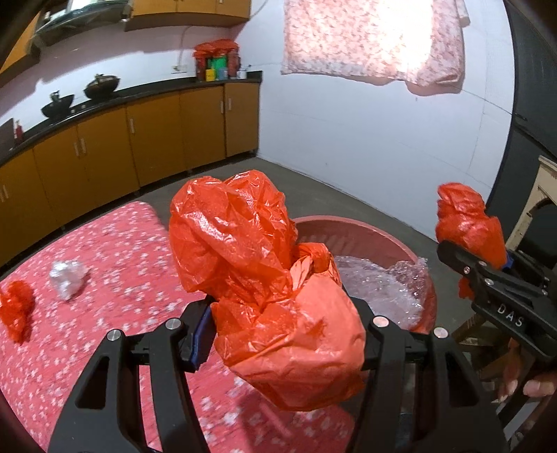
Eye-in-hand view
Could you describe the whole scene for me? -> The view is of a room with brown cabinets under a dark counter along the walls and a light curtain hanging on a white wall. In front, a black gripper holds a crumpled plastic bag over a patterned table, and a second gripper at the right holds another piece of plastic. A round basin with clear plastic in it stands behind the table.
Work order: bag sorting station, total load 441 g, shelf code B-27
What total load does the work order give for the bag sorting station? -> 441 g
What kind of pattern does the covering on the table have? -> Small pale flowers
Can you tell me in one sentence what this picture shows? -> A black gripper holds a crumpled orange-red plastic bag in a kitchen-like room, with a red basin behind it.
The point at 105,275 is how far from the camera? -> approx. 9.0 inches
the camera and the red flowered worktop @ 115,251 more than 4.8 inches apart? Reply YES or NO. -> YES
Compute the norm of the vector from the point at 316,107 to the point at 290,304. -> approx. 61.4 inches
